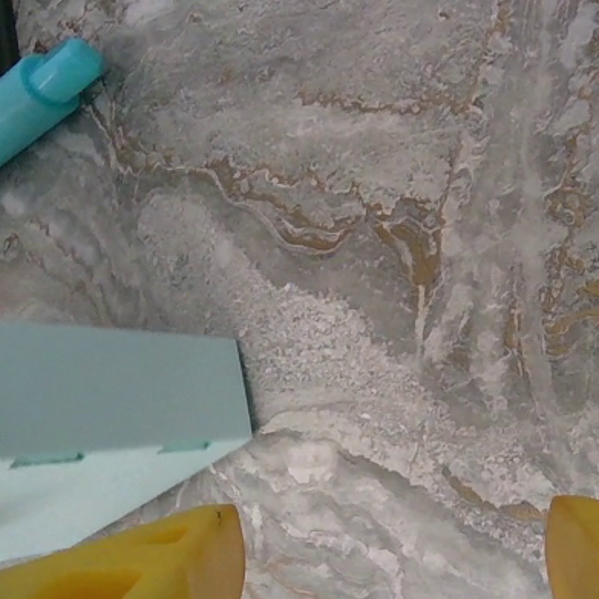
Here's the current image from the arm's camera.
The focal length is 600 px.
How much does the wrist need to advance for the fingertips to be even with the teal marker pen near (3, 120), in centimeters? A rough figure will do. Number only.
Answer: 25
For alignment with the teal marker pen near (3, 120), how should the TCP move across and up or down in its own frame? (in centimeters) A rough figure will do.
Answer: 20 to the left / 3 up
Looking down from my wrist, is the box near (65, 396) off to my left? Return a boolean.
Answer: true
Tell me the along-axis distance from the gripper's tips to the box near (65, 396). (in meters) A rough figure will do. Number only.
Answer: 0.08
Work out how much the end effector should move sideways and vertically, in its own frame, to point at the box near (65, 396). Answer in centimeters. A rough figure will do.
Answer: 10 to the left / 3 down
